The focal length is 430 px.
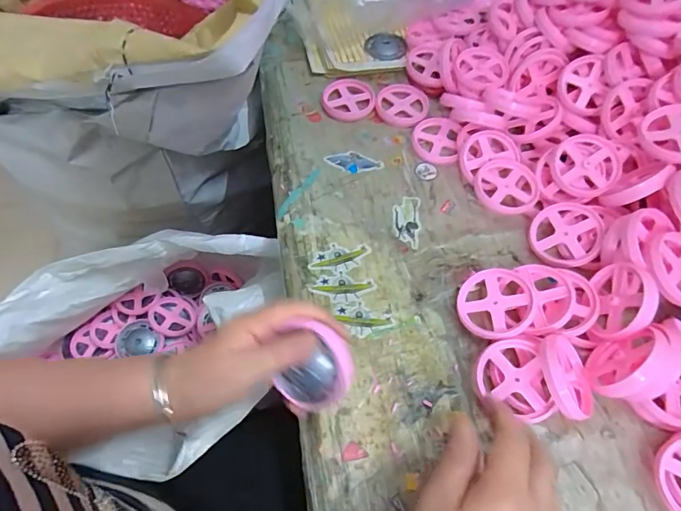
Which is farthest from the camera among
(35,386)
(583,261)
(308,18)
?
(308,18)

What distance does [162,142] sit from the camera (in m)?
0.497

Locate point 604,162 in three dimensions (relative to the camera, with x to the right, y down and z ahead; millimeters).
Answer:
(276, -97, 455)

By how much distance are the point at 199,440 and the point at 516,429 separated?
0.233 metres

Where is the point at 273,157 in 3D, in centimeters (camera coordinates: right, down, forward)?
(-7.7, -11.2, 49.2)

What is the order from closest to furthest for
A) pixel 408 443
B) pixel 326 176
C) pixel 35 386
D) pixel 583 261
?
pixel 35 386 < pixel 408 443 < pixel 583 261 < pixel 326 176

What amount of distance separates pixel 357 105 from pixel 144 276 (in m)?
0.349

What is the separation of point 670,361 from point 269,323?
289 mm

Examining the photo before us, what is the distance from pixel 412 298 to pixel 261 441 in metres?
0.253

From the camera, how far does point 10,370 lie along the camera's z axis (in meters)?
0.298

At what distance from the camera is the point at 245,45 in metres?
0.344

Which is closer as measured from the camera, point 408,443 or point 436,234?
point 408,443

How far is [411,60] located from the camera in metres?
0.567

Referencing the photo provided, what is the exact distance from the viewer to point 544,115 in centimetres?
49.4

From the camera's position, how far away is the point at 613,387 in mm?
322

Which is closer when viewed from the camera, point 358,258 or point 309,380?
point 309,380

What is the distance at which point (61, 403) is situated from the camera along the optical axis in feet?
0.932

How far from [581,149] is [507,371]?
0.828ft

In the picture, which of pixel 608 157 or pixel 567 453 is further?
pixel 608 157

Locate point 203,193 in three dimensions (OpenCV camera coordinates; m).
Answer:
(-0.208, -0.095, 0.655)

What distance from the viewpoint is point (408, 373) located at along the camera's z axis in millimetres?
367

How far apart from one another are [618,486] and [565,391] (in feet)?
0.260

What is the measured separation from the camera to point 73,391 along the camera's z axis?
0.291 meters
